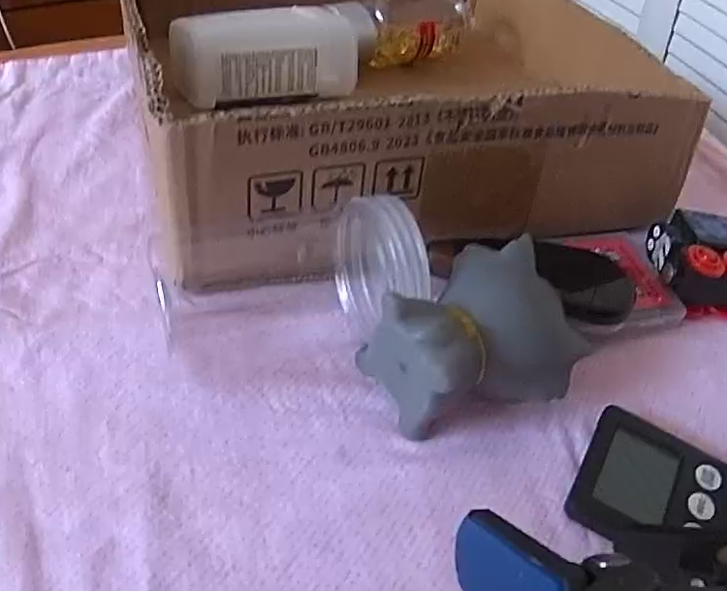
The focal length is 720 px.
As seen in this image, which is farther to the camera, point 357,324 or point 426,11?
point 426,11

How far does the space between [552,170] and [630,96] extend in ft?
0.159

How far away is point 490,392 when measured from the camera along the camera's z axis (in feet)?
0.785

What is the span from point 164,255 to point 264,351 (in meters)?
0.069

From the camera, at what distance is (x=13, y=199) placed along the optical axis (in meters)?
0.315

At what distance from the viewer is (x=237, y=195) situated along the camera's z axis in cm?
25.3

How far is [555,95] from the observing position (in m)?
0.274

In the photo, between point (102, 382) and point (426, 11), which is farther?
point (426, 11)

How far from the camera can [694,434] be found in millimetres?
259

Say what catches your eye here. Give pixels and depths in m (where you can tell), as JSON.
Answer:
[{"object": "black toy train", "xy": [710, 266], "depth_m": 0.294}, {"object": "grey toy", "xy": [467, 344], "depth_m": 0.222}, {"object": "clear jar", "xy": [283, 266]}, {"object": "black digital timer", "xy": [661, 484], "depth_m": 0.229}, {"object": "cardboard box", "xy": [438, 150], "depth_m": 0.273}, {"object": "clear capsule bottle", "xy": [419, 29]}]

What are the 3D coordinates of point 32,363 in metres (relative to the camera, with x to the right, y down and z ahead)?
(-0.120, 0.024, 0.243)

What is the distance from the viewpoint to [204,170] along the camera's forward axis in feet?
0.793

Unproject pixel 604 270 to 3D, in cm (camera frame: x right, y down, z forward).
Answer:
(10.0, -1.1, 28.7)

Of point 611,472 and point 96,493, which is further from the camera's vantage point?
point 611,472

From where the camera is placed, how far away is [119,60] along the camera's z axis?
0.436 m

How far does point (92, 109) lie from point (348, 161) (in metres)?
0.200

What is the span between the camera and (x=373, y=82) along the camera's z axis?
1.332ft

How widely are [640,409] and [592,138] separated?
0.373ft
